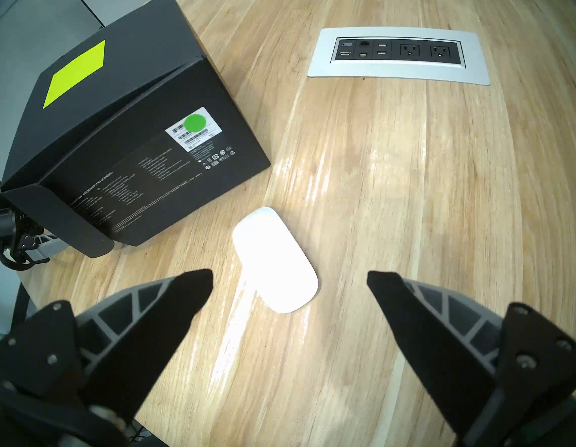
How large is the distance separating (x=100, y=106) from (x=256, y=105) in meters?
0.22

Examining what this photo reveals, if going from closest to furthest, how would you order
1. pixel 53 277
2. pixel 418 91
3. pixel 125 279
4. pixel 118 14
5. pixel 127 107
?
pixel 127 107 → pixel 418 91 → pixel 125 279 → pixel 53 277 → pixel 118 14

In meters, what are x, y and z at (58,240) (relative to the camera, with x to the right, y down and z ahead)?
(-0.311, 0.026, 0.288)

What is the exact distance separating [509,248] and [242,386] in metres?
0.28

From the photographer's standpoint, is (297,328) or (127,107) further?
(297,328)

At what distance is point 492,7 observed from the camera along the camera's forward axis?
29.8 centimetres

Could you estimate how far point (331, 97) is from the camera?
311mm

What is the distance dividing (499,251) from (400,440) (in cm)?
18.8

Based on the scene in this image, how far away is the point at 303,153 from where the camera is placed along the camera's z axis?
11.56 inches

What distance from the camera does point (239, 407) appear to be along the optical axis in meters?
0.22

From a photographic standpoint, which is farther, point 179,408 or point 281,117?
point 281,117

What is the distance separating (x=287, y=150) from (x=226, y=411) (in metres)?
0.29

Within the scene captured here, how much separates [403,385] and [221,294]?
0.19 m

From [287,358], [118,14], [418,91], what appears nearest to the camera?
[287,358]

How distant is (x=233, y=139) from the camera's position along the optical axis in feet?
0.76

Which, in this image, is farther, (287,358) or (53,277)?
(53,277)

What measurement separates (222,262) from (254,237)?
48mm

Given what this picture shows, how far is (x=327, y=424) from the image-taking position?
198 millimetres

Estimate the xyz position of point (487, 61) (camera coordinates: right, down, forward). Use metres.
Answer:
(0.274, -0.217, 0.267)

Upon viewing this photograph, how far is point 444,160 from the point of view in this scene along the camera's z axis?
0.24 m

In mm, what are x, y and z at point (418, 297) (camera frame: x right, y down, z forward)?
(45, 26, 82)

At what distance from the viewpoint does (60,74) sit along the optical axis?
0.20m

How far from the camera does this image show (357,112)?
0.959 ft
